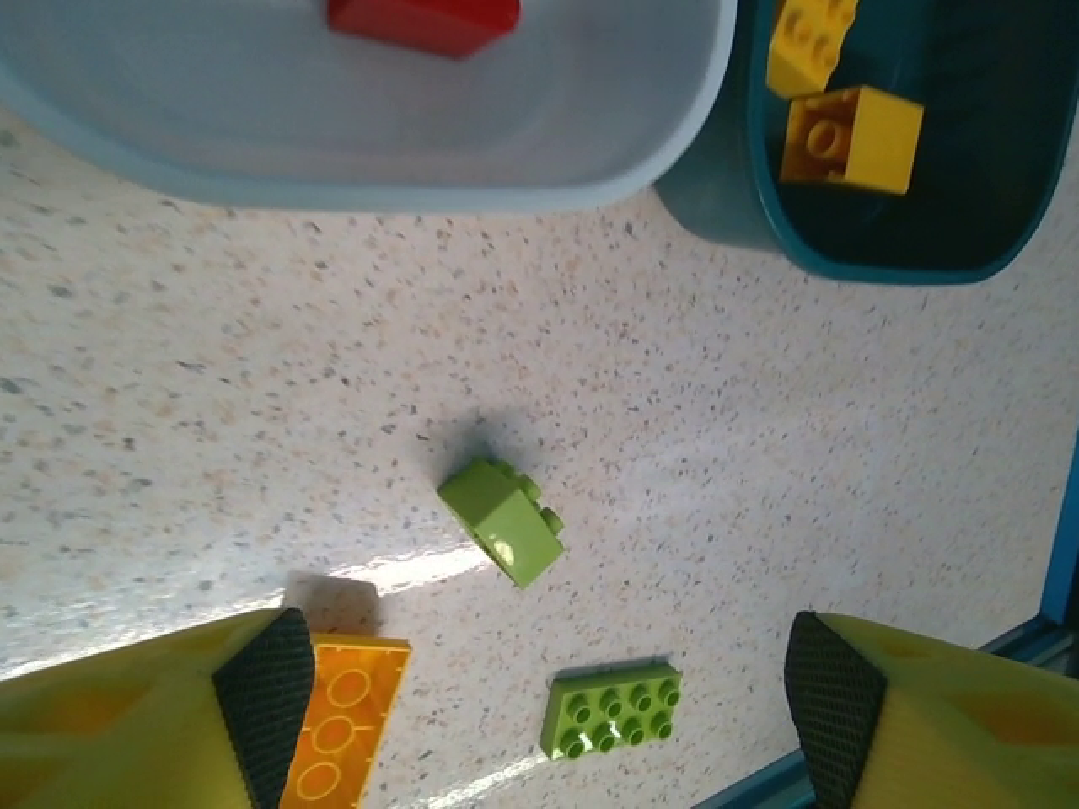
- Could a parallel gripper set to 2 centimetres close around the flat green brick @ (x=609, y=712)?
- No
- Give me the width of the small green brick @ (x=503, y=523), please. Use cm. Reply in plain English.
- Best guess: 2.6 centimetres.
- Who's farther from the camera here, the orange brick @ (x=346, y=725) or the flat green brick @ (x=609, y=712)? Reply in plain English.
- It would be the flat green brick.
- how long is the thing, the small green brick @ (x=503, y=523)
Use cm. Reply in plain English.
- 4.2 centimetres.
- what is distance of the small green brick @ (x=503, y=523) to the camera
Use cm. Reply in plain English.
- 20.3 centimetres.
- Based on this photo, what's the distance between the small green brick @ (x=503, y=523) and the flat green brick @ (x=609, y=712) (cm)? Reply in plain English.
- I'd say 12.5 centimetres.
